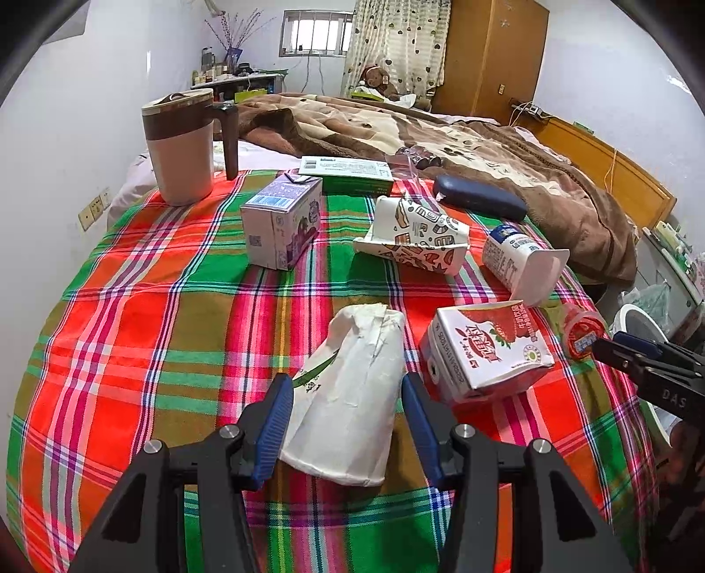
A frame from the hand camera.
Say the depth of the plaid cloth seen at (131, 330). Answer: 14.3 cm
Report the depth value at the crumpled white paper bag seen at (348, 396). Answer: 10.1 cm
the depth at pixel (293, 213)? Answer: 16.9 cm
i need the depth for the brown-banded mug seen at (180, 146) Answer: 20.6 cm
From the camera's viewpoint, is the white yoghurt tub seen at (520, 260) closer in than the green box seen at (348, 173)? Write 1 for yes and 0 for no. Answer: 1
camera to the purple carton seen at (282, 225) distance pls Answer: 16.7 cm
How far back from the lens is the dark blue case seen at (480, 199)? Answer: 30.5 cm
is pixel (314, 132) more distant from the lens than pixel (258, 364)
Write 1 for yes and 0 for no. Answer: 1
